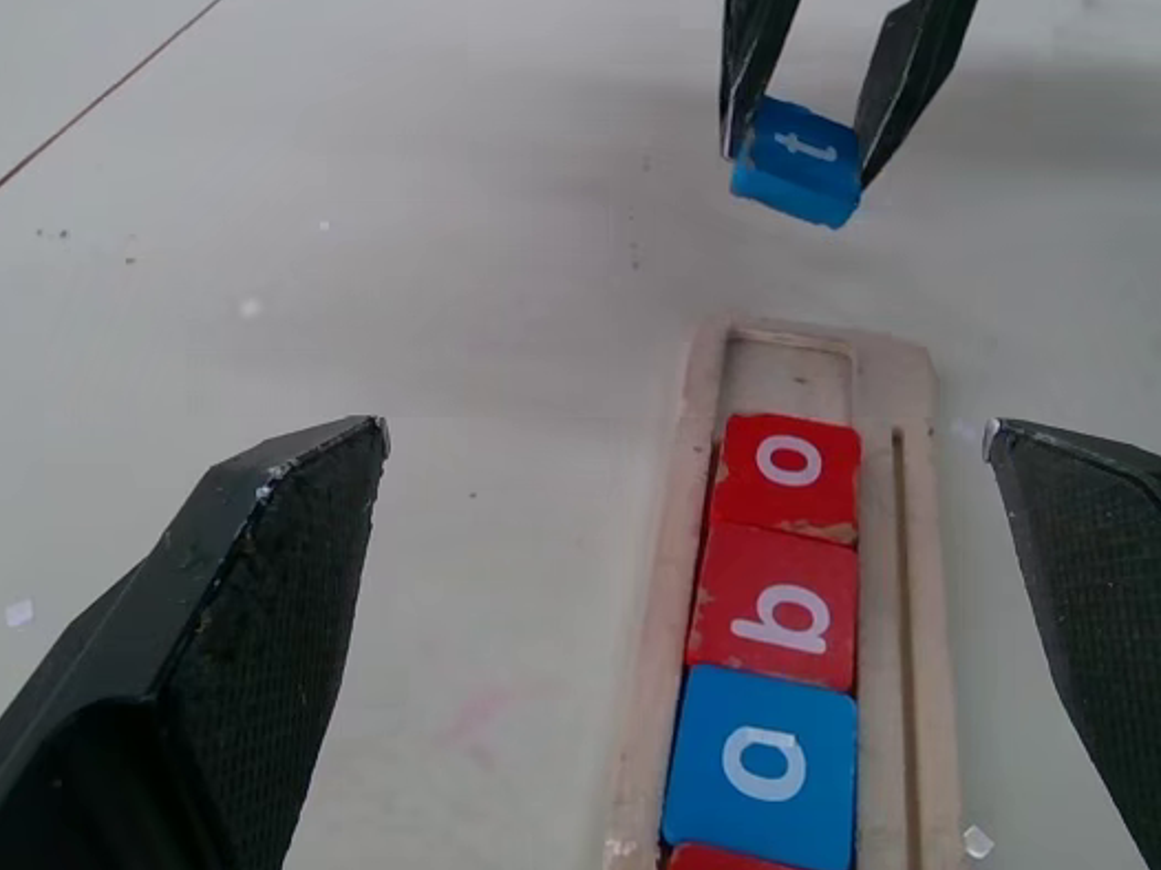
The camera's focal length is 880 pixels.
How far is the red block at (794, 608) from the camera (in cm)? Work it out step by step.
Real size ≈ 3.1 cm
Opposite edges: (698, 591), (855, 619)
Size in the image = sqrt((855 - 698)^2 + (619 - 591)^2) = 159 px
Distance from the camera = focal length * real size / size in the image = 880 * 3.1 / 159 = 17.2 cm
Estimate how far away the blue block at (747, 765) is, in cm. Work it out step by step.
Real size ≈ 3.1 cm
Opposite edges: (675, 752), (853, 786)
Size in the image = sqrt((853 - 675)^2 + (786 - 752)^2) = 181 px
Distance from the camera = focal length * real size / size in the image = 880 * 3.1 / 181 = 15.1 cm
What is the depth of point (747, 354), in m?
0.223
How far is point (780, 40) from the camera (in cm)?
21.2
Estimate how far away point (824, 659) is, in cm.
16.3
